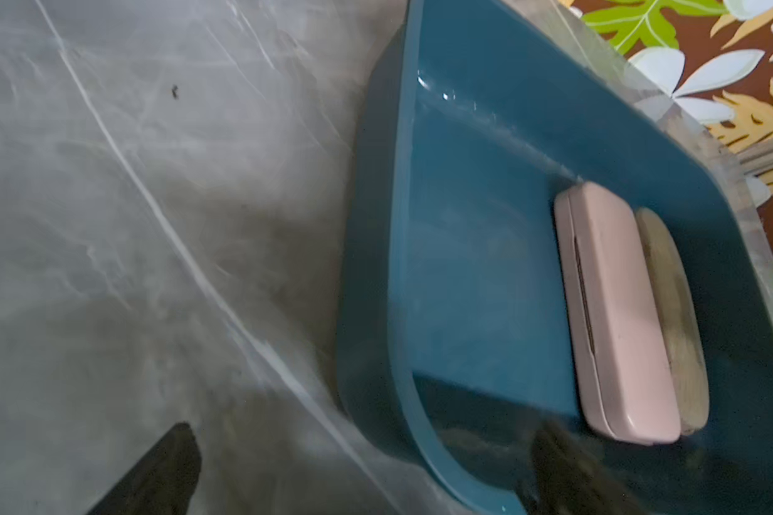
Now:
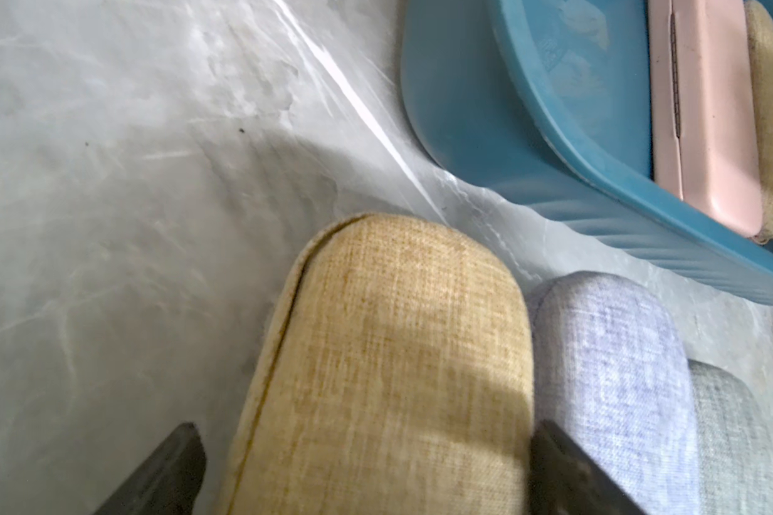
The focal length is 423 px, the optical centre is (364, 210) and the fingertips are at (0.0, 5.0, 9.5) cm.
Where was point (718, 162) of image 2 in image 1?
[629, 381]
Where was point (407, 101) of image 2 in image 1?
[338, 381]
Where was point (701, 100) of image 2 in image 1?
[607, 323]
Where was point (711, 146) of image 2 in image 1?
[621, 366]
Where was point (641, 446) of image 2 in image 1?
out of view
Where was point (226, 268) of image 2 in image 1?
out of view
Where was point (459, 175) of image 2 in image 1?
[389, 455]
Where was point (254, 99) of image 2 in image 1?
[199, 411]
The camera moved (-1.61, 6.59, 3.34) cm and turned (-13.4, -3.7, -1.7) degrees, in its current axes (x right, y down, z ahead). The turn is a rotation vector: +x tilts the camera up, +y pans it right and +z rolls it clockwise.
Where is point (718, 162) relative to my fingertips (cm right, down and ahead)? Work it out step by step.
Same point in image 1: (629, 381)
Lens distortion: small, but non-square pixels can throw off triangulation
Depth ≈ 23.2 cm
Right of the camera ≈ 19.5 cm
Down from the camera ≈ -2.5 cm
From the fingertips = (right, down, depth) − fingertips = (19.5, -2.5, 23.2) − (0.0, 5.0, 9.5) = (19.5, -7.5, 13.7) cm
Between the fingers? no
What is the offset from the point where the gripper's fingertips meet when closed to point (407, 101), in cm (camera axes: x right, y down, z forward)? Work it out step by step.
Same point in image 1: (338, 381)
Lens distortion: small, but non-square pixels can throw off triangulation
Depth ≈ 16.1 cm
Right of the camera ≈ 1.6 cm
Down from the camera ≈ -3.9 cm
From the fingertips = (right, down, depth) − fingertips = (1.6, -3.9, 16.1) − (0.0, 5.0, 9.5) = (1.6, -8.9, 6.6) cm
Between the fingers? no
